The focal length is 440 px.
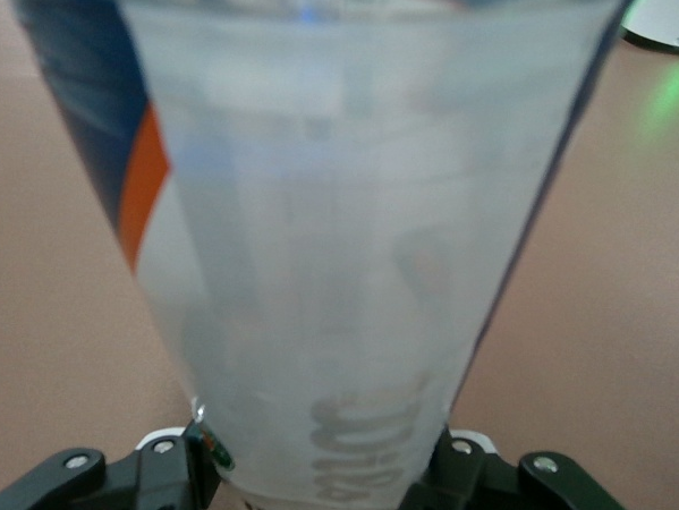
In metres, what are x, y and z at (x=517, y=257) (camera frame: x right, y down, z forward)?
(0.121, 0.002, 0.295)

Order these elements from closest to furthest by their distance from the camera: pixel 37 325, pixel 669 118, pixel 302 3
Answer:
pixel 302 3
pixel 37 325
pixel 669 118

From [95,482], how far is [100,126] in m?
0.09

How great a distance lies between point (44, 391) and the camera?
21.9 cm

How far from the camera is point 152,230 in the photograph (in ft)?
0.23

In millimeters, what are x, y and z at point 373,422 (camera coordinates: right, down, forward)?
(7, 32, 84)

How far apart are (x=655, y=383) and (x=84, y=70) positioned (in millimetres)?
286

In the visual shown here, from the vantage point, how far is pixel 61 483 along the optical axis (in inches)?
3.91

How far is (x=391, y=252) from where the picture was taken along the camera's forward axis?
0.208ft

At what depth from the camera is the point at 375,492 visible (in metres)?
0.10

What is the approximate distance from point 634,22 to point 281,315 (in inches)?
28.30

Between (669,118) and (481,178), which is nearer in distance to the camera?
(481,178)

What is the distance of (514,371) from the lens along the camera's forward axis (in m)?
0.24

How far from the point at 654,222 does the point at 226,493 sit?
345 millimetres

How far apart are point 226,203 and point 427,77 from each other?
3.1 centimetres

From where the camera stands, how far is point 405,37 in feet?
0.17

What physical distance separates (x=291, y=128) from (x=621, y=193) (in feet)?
1.25

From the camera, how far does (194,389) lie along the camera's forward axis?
95 millimetres

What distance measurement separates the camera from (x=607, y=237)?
1.026 feet

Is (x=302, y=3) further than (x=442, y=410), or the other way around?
(x=442, y=410)

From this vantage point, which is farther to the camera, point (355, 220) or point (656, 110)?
point (656, 110)

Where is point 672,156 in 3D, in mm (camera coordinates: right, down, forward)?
(306, -90, 391)

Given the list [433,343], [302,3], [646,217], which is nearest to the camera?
[302,3]
